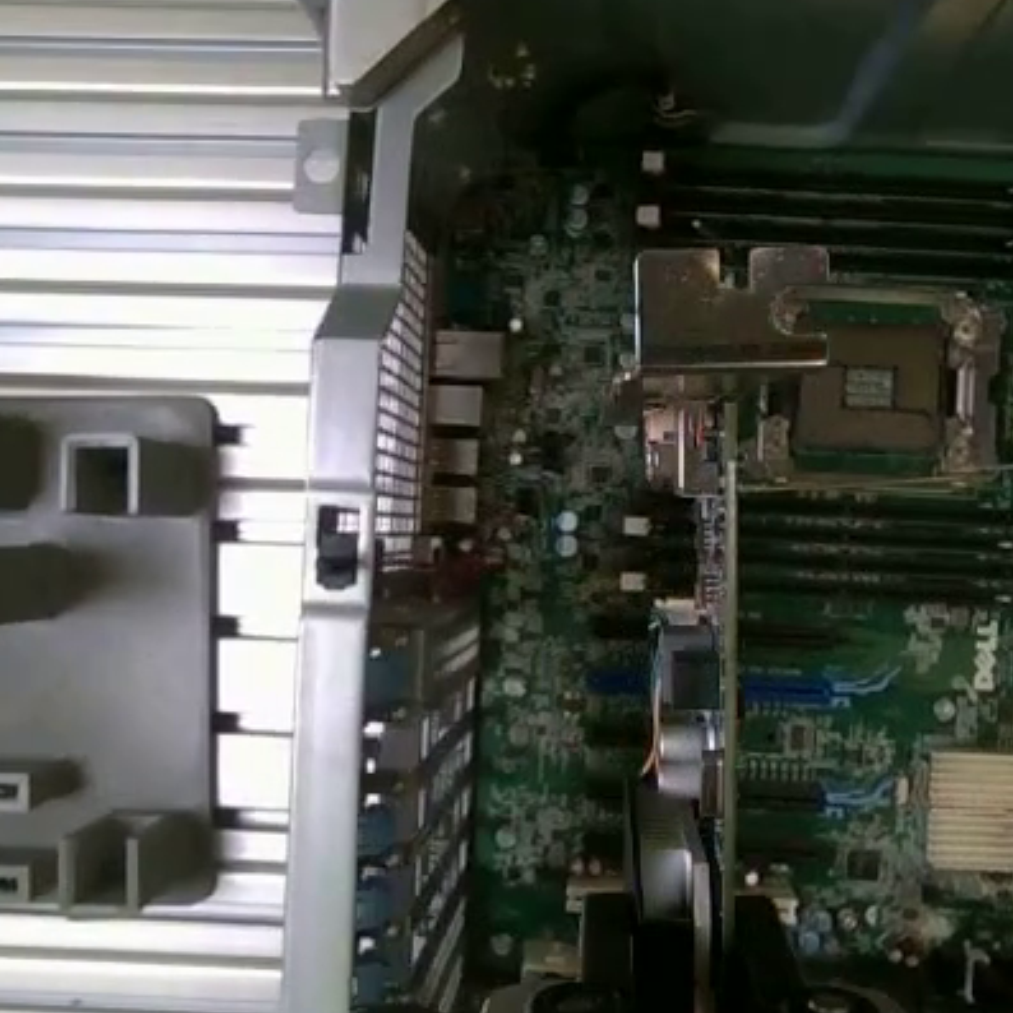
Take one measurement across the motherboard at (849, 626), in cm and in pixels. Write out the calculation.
Real span ≈ 30.5 cm
Edges: (844, 157), (854, 958)
Span in pixels = √((854 - 844)² + (958 - 157)²) = 801 px
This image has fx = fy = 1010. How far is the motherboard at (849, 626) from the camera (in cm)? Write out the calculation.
Distance from the camera = focal length × real span / span in pixels = 1010 × 30.5 / 801 = 38.5 cm
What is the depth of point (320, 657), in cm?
23.4
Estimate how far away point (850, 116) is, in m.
0.358
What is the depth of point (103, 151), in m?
0.410
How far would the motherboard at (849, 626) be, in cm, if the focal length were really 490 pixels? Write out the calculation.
Distance from the camera = focal length × real span / span in pixels = 490 × 30.5 / 801 = 18.7 cm
